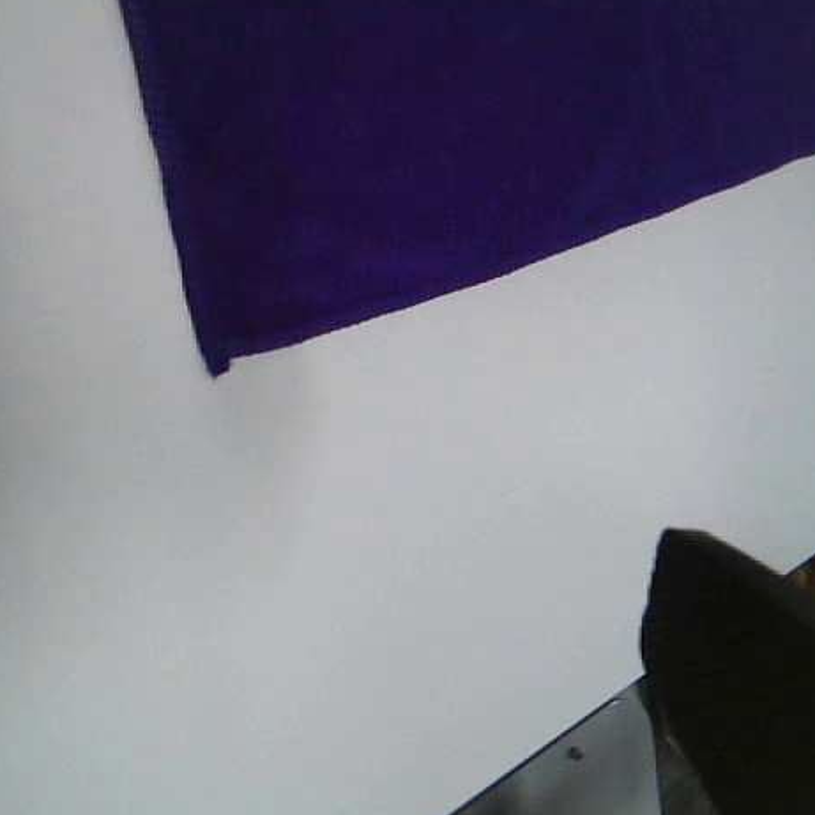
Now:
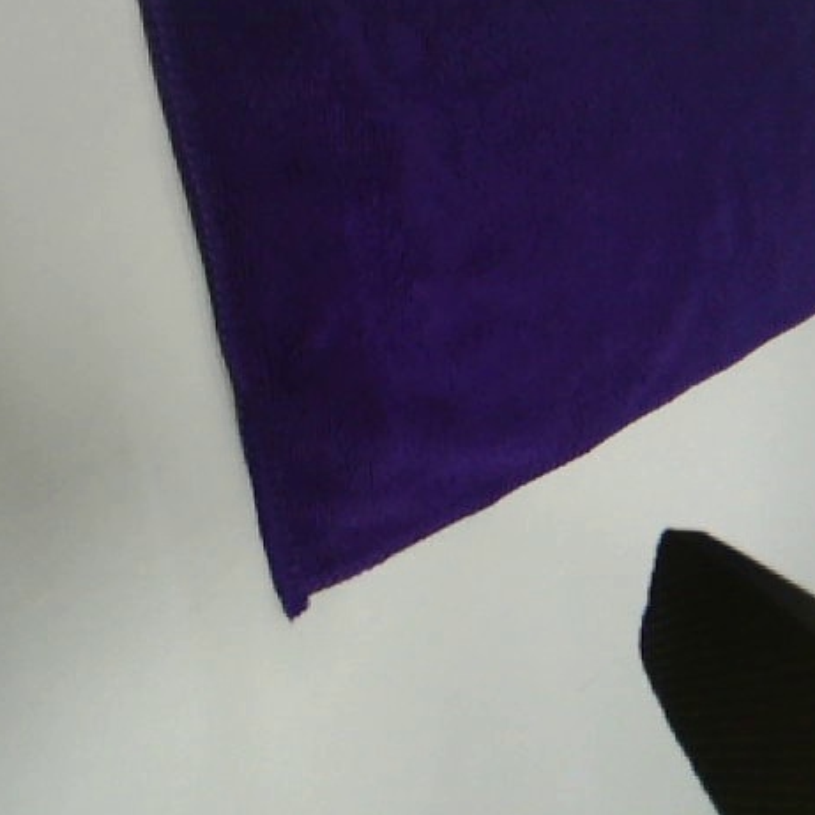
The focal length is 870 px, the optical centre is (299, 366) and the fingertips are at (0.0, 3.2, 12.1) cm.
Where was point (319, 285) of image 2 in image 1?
[238, 81]
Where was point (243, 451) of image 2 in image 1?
[169, 224]
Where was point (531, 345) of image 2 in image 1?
[449, 165]
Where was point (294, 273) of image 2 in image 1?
[215, 67]
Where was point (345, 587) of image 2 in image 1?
[268, 358]
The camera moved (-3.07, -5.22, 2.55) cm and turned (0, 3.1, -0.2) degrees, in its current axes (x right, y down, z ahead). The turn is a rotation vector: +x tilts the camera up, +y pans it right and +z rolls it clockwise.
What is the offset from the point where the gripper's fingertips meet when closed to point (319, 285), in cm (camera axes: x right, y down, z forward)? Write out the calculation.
In image 1: (238, 81)
Lens distortion: small
Corrected for the turn = (238, 81) rotated by (0, -3.1, 0.2) degrees = (191, 79)
Parallax in y = 79 - 285 = -206 px
Pixels from centre = 79 - 366 = -287 px
Depth = (focal length × move down - pixels from centre × move ahead) / parallax = (870 × (-5.22) - (-287) × 2.55) / (-206) = (-4541.4 - (-731.85)) / (-206) = -3809.55 / (-206) = 18.5 cm
Right of the camera = (x - centre x) × depth / focal length = (319 - 299) × 18.5 / 870 = 0.4 cm
Down from the camera = (y - centre y) × depth / focal length = (285 - 366) × 18.5 / 870 = -1.7 cm
Offset = (right, down, depth) - fingertips = (0.4, -1.7, 18.5) - (0.0, 3.2, 12.1) = (0.4, -4.9, 6.4) cm
Between the fingers? no
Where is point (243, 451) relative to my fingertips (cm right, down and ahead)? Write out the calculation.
In image 1: (169, 224)
Lens distortion: small
Corrected for the turn = (169, 224) rotated by (0, -3.1, 0.2) degrees = (121, 222)
Parallax in y = 222 - 451 = -229 px
Pixels from centre = 222 - 366 = -144 px
Depth = (focal length × move down - pixels from centre × move ahead) / parallax = (870 × (-5.22) - (-144) × 2.55) / (-229) = (-4541.4 - (-367.2)) / (-229) = -4174.2 / (-229) = 18.2 cm
Right of the camera = (x - centre x) × depth / focal length = (243 - 299) × 18.2 / 870 = -1.2 cm
Down from the camera = (y - centre y) × depth / focal length = (451 - 366) × 18.2 / 870 = 1.8 cm
Offset = (right, down, depth) - fingertips = (-1.2, 1.8, 18.2) - (0.0, 3.2, 12.1) = (-1.2, -1.4, 6.1) cm
Between the fingers? no
